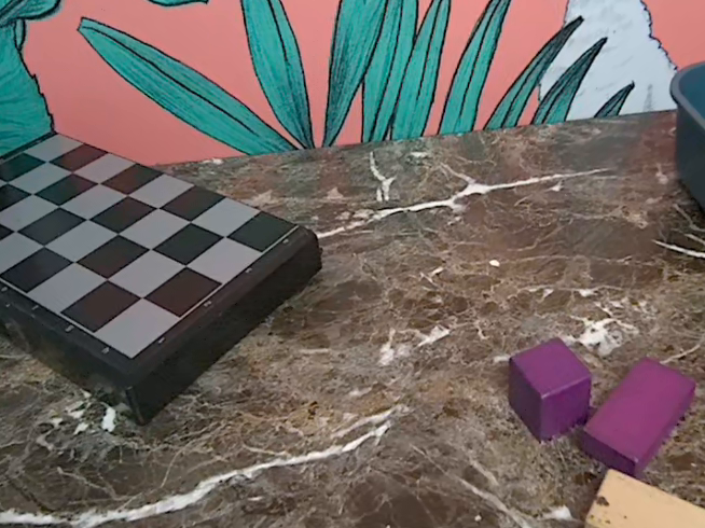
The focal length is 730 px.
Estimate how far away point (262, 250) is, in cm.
43.3
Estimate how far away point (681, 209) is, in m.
0.495
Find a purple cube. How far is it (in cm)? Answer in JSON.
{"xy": [548, 373], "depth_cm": 34.3}
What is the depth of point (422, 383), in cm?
38.1
